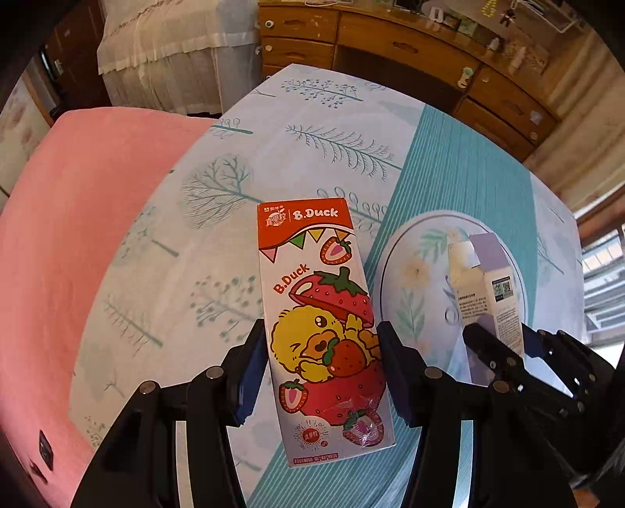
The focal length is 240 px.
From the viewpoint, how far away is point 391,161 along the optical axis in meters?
0.258

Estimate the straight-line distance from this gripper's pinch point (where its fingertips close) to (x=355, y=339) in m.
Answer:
0.030

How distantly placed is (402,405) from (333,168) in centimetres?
23.7

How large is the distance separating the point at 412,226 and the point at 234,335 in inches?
7.79

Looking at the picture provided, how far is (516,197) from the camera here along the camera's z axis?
268 millimetres

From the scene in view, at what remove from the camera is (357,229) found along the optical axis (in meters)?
0.226

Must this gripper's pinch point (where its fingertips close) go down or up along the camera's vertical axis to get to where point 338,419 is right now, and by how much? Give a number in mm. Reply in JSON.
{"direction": "down", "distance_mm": 30}

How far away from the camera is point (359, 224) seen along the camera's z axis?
228 mm

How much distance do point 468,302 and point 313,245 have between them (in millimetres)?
123

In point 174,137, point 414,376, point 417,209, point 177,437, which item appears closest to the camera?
point 414,376

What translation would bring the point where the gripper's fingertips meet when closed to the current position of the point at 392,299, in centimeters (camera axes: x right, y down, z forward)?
(6.3, -0.7, 7.7)

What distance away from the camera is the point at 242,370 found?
0.076 meters

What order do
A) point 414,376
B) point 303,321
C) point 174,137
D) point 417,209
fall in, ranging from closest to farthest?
point 414,376 < point 303,321 < point 417,209 < point 174,137

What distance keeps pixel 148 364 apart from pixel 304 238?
0.193 m

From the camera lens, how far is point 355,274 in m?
0.120

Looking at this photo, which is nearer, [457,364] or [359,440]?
[359,440]

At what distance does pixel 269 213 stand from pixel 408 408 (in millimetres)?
116

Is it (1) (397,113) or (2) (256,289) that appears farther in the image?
(1) (397,113)

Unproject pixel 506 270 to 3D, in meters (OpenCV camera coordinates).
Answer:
(0.138, 0.002, 0.142)

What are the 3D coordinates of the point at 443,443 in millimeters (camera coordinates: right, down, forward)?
(30, 44, 43)

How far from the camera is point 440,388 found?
0.063 meters

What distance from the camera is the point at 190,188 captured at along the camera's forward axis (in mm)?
230

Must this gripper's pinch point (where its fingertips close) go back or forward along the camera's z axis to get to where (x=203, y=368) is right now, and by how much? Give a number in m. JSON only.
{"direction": "forward", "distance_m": 0.046}

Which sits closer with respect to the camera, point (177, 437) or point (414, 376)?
point (414, 376)

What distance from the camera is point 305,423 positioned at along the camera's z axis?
8.6 centimetres

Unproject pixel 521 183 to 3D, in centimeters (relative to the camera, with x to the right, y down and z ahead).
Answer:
(33.2, -13.9, 28.0)

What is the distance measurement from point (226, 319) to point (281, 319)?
0.356 ft
